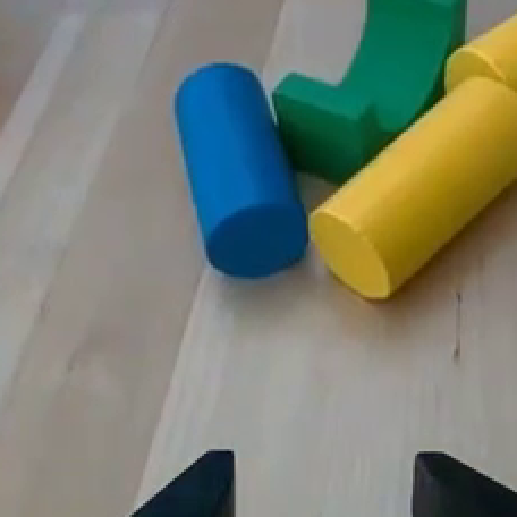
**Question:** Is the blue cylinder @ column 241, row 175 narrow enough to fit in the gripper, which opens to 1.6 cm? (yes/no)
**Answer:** No

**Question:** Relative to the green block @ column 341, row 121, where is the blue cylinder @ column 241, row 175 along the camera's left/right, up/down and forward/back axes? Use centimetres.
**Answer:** Left by 2.7 cm; down by 1.7 cm; back by 0.7 cm

